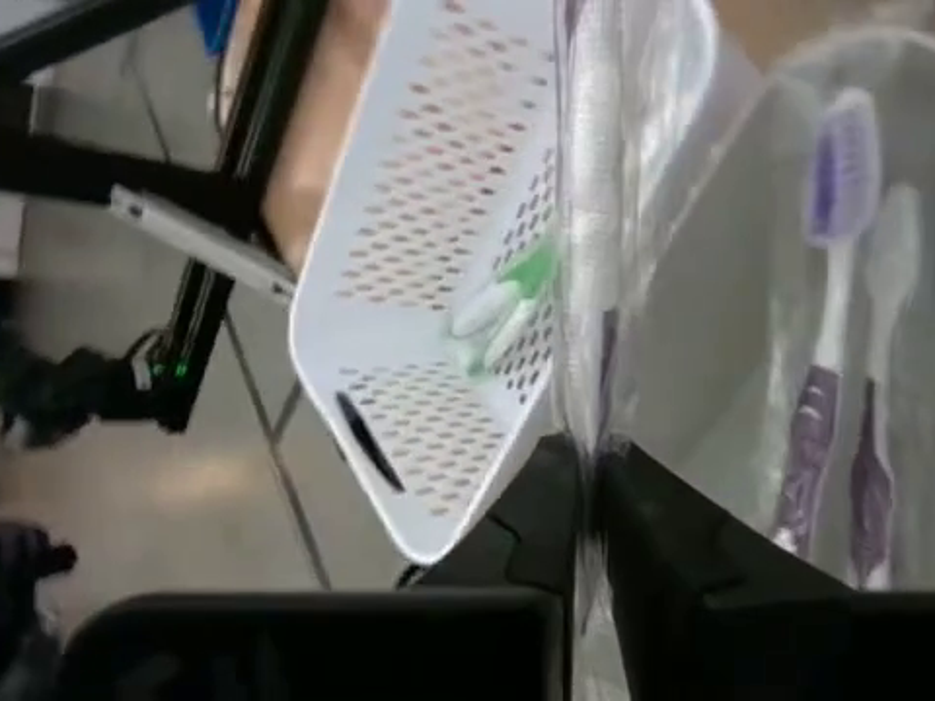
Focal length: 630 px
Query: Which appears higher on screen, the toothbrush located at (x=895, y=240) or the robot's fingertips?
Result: the toothbrush located at (x=895, y=240)
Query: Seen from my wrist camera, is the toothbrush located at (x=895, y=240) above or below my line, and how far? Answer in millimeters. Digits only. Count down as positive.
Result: -22
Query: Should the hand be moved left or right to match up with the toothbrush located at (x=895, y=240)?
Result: right
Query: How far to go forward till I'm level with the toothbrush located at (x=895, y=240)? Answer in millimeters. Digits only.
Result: 91
